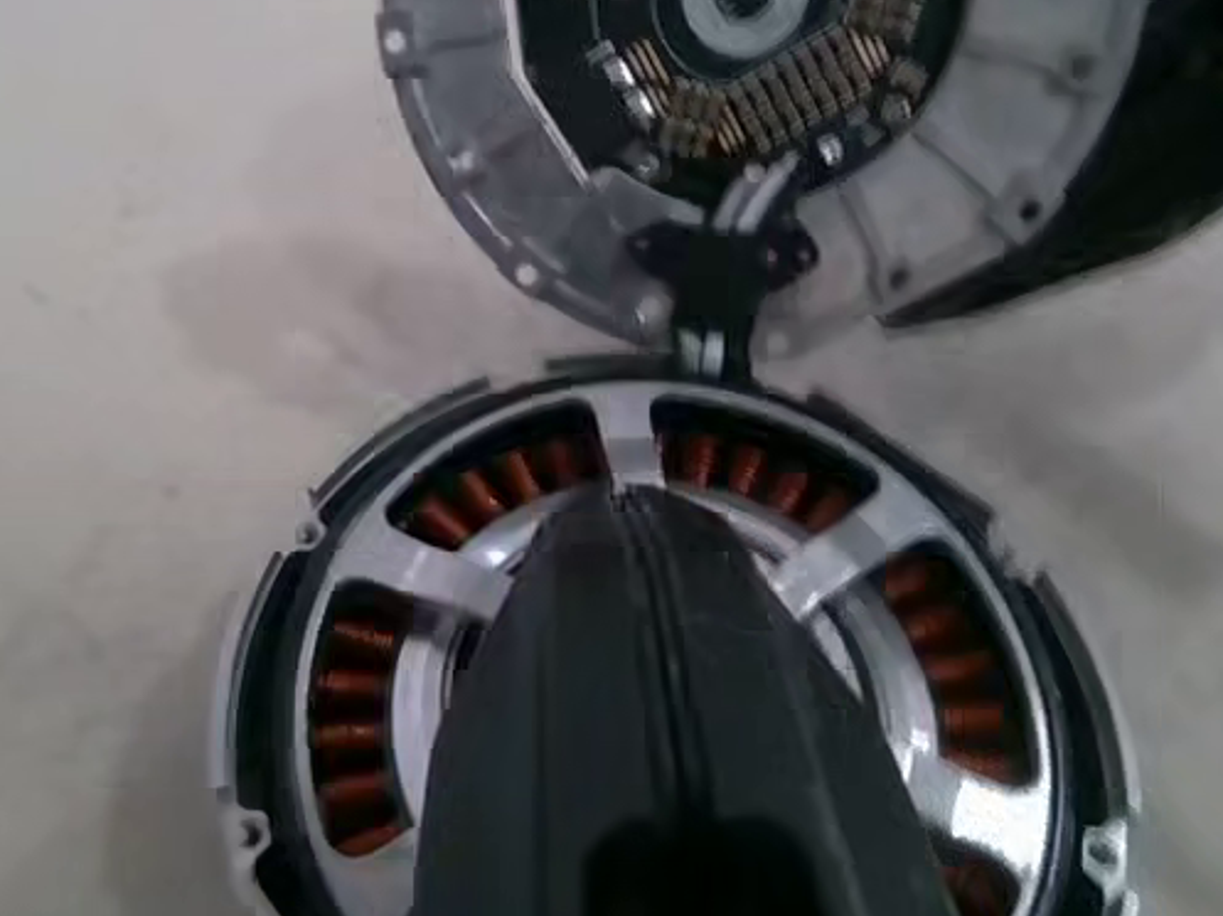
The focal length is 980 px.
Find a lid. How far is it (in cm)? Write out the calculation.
Location: (638, 33)
Edges: (399, 98), (1115, 98)
Size in the image = 1115 - 399 = 716 px
True size ≈ 8.0 cm
Distance from the camera = focal length * true size / size in the image = 980 * 8.0 / 716 = 10.9 cm
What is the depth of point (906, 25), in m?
0.107
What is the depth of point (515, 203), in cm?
11.8
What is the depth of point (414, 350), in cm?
16.0
